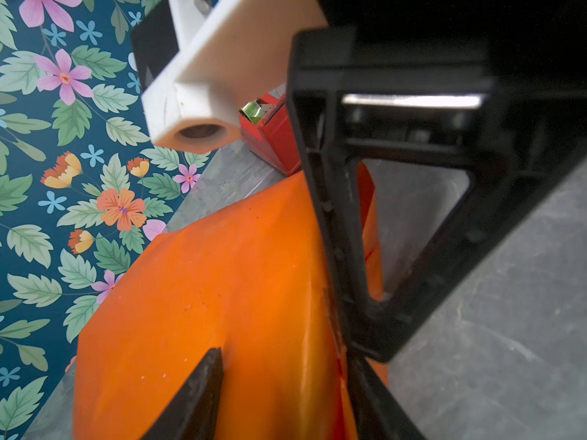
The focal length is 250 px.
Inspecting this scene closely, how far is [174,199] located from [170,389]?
46.7 centimetres

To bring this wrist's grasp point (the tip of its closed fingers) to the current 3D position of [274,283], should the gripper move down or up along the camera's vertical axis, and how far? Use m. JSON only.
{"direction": "up", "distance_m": 0.028}

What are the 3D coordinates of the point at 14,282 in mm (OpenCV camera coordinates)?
(-439, 93, 368)

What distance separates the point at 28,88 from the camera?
1.210 ft

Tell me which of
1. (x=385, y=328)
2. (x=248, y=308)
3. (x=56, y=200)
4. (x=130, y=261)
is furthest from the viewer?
(x=130, y=261)

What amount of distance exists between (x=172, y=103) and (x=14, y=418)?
602 millimetres

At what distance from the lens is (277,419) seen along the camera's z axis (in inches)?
2.77

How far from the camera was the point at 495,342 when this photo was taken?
0.113 metres

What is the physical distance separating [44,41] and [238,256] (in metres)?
0.527

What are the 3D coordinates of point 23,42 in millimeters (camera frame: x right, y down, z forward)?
(-413, -255, 363)

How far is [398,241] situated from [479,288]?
0.050 m

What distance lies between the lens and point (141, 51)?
0.096m

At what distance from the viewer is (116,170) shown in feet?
1.465

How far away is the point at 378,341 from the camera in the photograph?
3.07 inches

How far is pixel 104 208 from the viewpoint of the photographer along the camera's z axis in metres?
0.438

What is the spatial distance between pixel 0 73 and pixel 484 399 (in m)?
0.631

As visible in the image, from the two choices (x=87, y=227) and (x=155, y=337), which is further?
(x=87, y=227)

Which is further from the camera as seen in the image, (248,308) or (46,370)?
(46,370)

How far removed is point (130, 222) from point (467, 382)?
0.533m

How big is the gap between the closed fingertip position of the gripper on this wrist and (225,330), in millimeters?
27

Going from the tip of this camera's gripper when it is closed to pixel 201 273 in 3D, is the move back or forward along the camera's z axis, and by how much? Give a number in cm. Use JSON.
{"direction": "forward", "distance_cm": 4.7}

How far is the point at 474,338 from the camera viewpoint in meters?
0.118

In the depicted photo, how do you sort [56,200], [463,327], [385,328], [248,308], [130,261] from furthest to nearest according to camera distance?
[130,261] → [56,200] → [463,327] → [248,308] → [385,328]

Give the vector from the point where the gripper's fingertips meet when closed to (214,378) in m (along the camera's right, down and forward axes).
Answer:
(-0.022, -0.003, -0.014)

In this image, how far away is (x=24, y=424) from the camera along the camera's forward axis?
383mm

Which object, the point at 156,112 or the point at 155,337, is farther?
the point at 155,337

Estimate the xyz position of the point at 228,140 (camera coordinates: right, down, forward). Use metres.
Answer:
(-0.029, -0.032, 0.107)
